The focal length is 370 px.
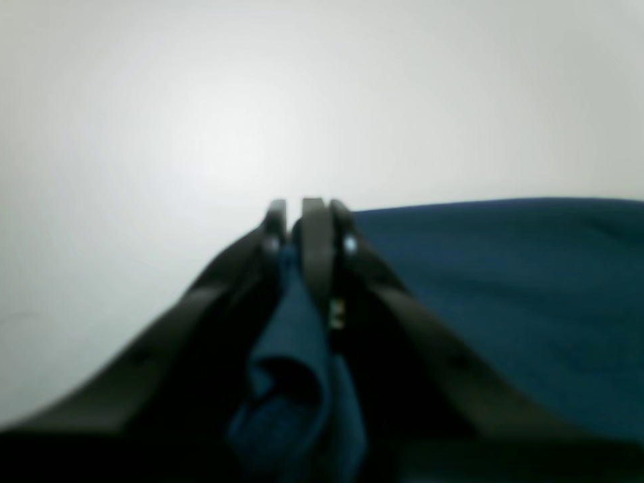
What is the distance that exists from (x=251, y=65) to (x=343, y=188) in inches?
2.28

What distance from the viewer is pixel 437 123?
155mm

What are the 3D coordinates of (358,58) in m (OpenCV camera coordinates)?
(0.015, -0.075, 0.150)

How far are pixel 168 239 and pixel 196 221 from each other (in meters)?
0.011

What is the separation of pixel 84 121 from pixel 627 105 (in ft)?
0.789

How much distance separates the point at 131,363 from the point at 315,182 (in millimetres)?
93

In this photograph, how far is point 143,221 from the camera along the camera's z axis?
4.55 inches

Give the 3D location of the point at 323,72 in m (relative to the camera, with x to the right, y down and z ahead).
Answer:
(0.000, -0.066, 0.144)

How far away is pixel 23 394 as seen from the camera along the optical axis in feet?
0.324

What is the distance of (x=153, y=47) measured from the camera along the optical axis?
126mm

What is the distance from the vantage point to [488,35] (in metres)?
0.171

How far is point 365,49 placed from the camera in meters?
0.152

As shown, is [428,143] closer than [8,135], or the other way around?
[8,135]

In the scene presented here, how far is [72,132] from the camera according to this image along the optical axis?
0.114 meters

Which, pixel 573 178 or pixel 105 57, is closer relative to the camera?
pixel 105 57

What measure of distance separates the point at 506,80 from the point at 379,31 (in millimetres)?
62

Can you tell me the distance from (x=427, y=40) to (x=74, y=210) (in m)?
0.154

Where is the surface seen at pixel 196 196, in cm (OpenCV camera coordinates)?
(-4.3, -1.5, 12.2)

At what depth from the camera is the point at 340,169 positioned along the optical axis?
140 mm

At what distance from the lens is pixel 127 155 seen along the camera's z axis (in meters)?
0.117

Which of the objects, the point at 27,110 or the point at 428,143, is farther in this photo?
the point at 428,143
